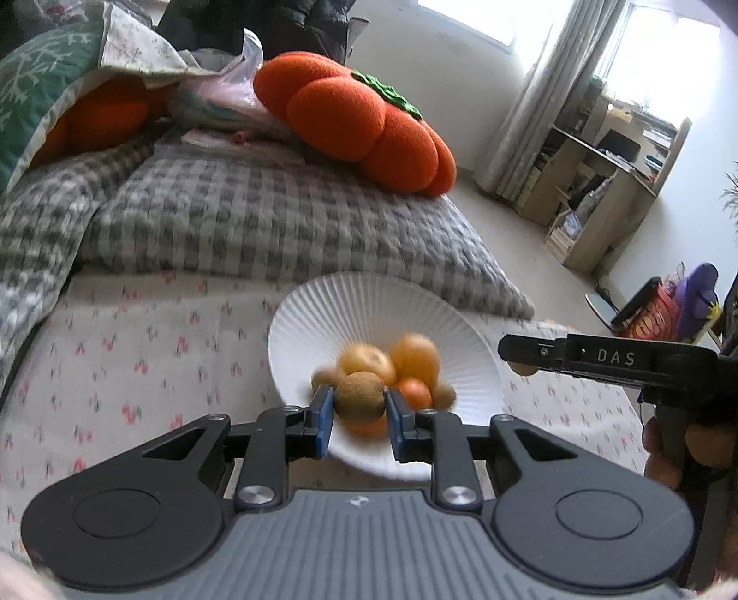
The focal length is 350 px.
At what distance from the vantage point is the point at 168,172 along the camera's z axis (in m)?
0.347

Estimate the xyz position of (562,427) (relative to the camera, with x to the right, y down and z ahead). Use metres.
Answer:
(0.246, 0.133, 0.346)

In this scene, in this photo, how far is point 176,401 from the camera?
240 mm

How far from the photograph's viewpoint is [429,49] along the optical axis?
1.681m

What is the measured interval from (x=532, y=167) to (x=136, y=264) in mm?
2452

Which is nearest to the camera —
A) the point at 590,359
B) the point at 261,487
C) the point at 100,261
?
the point at 261,487

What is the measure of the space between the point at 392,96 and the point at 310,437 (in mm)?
524

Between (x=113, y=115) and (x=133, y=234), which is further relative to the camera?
(x=113, y=115)

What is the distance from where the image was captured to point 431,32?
5.246 feet

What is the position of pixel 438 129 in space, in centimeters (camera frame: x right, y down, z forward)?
(55.2, -128.6, 207.9)

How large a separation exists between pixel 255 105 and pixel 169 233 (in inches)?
11.69

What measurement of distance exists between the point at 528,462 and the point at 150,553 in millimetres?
79

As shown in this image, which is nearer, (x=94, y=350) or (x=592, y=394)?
(x=94, y=350)

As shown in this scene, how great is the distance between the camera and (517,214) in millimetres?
2162

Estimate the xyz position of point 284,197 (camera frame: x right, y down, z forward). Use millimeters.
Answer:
(-86, -138, 377)

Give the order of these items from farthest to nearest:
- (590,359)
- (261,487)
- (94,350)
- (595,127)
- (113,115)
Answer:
(595,127)
(113,115)
(94,350)
(590,359)
(261,487)

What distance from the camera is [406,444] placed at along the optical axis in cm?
10.1

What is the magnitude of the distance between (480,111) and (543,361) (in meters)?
2.401

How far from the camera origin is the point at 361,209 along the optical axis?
41.2 cm

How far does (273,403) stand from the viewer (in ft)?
0.883

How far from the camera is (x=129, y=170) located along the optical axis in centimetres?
38.7

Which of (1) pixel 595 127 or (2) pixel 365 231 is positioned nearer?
(2) pixel 365 231

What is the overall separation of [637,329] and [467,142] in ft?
5.451
